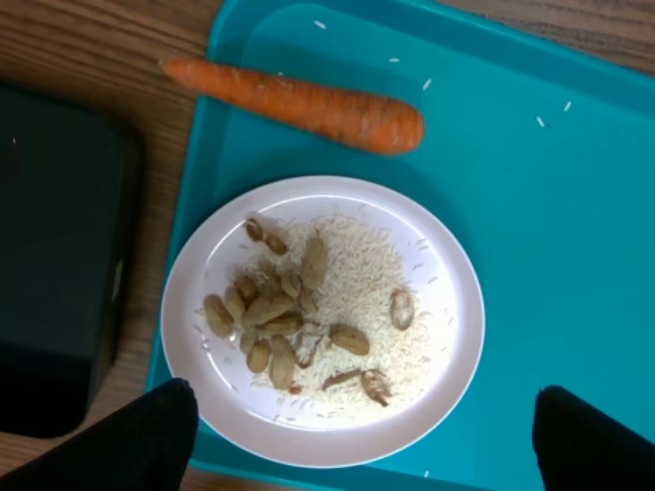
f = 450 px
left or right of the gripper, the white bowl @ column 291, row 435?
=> My answer: left.
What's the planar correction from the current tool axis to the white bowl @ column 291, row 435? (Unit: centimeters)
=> It's 4.9cm left and 16.5cm down in the gripper's frame.
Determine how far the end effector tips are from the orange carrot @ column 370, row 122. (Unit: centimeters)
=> Around 15.5cm, I'd say.
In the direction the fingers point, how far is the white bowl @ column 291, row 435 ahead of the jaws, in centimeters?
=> 13.4cm in the pointing direction.
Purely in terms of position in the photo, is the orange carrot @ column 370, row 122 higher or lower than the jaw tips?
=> The orange carrot @ column 370, row 122 is higher in the photo.
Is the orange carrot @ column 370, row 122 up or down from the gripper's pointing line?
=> Shift up.
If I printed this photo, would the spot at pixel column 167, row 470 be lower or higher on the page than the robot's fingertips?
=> The spot at pixel column 167, row 470 is lower in the photo.
